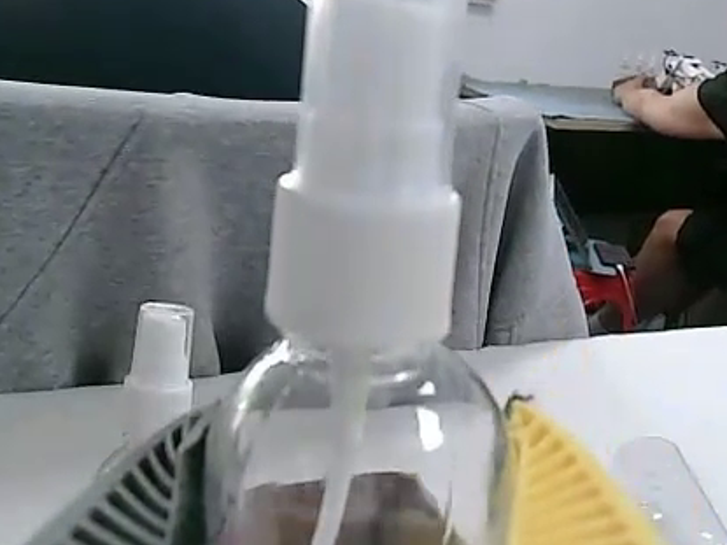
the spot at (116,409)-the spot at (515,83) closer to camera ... spot at (116,409)
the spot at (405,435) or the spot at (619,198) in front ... spot at (405,435)
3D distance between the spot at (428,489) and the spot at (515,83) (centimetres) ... 284.7
